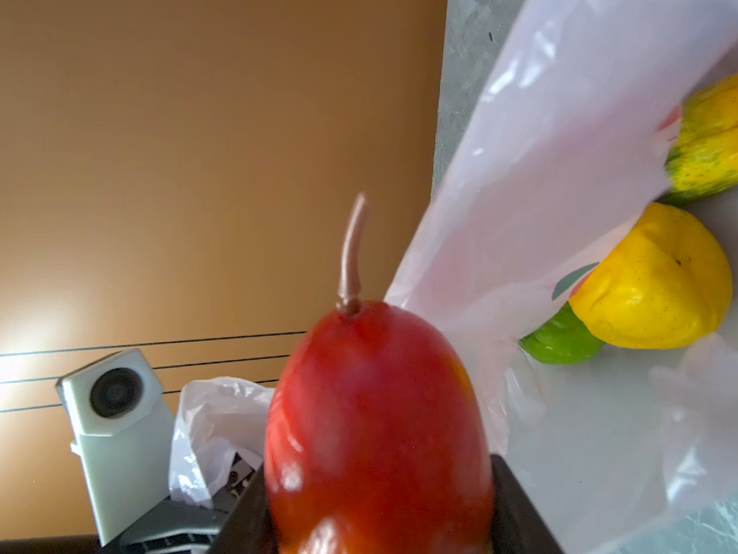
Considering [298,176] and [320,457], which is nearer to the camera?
[320,457]

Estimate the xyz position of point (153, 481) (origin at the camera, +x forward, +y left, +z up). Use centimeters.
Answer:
(20.3, 10.1, -9.0)

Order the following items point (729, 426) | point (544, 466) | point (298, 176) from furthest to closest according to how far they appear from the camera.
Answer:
point (298, 176) → point (544, 466) → point (729, 426)

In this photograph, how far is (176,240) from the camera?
554 millimetres

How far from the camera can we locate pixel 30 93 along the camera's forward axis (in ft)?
1.531

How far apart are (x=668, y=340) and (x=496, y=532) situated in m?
0.164

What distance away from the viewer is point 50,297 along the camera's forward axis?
1.749 feet

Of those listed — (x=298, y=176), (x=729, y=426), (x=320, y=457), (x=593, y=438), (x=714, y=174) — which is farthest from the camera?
(x=298, y=176)

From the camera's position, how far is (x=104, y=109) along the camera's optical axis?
489 mm

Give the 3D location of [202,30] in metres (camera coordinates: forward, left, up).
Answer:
(0.491, 0.206, 0.289)

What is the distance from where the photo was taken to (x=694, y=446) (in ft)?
0.735

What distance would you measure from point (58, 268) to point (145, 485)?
1.458 ft

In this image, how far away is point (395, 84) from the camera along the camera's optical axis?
0.569 metres

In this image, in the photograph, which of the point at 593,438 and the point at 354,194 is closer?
the point at 593,438

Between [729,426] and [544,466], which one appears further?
[544,466]

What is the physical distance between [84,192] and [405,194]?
1.393 feet

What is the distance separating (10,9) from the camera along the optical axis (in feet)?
1.446

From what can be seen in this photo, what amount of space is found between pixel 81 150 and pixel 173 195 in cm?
10.8

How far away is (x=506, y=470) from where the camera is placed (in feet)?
0.283

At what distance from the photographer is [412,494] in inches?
2.59

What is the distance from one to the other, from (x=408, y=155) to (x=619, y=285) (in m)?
0.458

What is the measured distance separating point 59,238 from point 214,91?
0.257m

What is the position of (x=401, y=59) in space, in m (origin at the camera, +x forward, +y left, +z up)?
(0.561, -0.049, 0.301)
